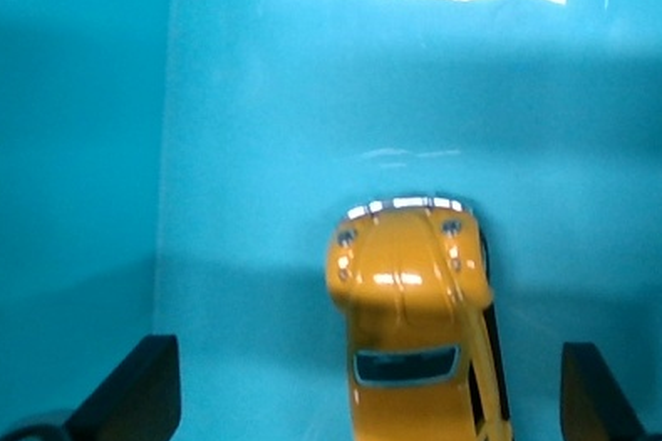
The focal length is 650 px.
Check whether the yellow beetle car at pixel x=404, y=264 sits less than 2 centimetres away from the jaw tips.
No
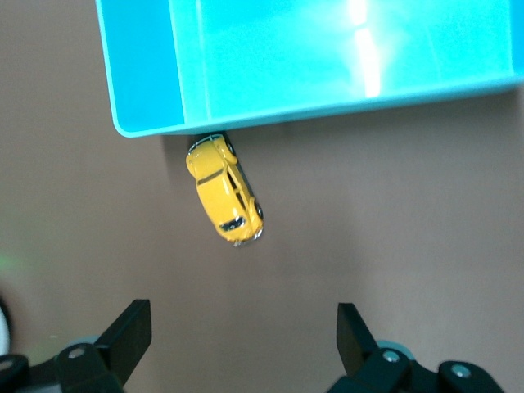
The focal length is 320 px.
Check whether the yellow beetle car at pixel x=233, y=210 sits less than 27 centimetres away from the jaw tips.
Yes
